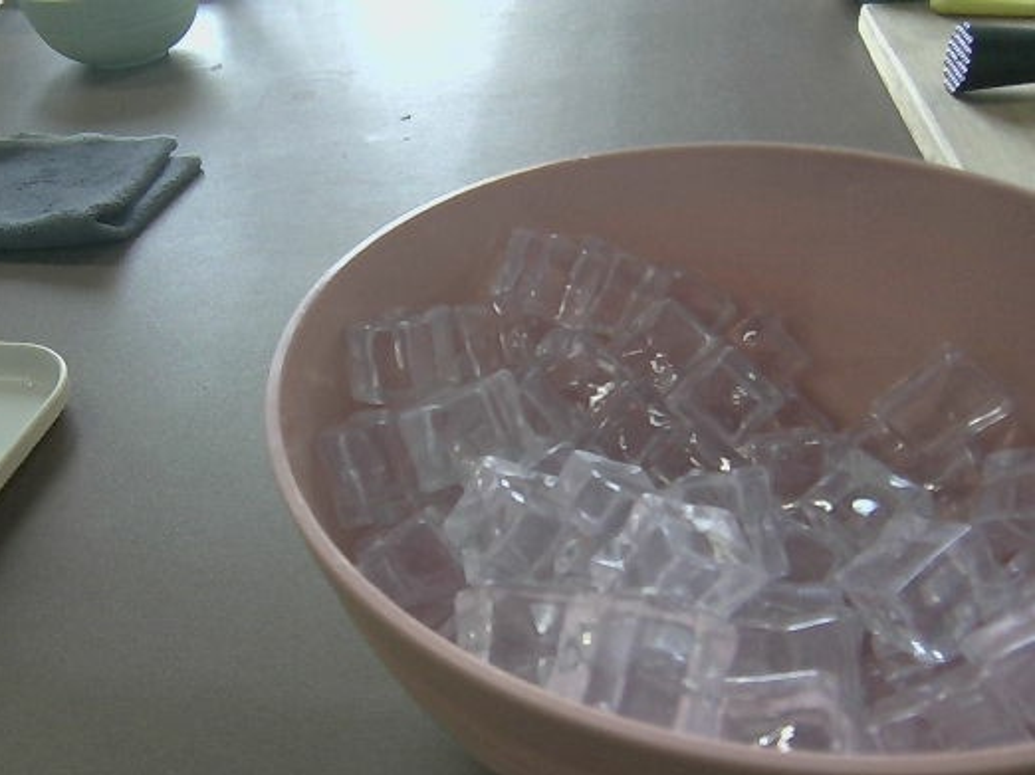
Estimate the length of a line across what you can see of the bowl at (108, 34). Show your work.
Actual size ~ 10.0 cm
Edge pixels: (40, 34), (183, 34)
Apparent size = 183 - 40 = 143 px
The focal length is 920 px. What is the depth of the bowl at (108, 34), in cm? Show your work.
Distance from the camera = focal length * actual size / apparent size = 920 * 10.0 / 143 = 64.3 cm
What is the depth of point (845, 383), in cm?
26.4
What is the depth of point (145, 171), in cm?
50.7
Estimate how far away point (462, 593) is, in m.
0.178
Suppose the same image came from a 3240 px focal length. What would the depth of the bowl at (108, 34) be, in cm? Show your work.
Distance from the camera = focal length * actual size / apparent size = 3240 * 10.0 / 143 = 226.6 cm
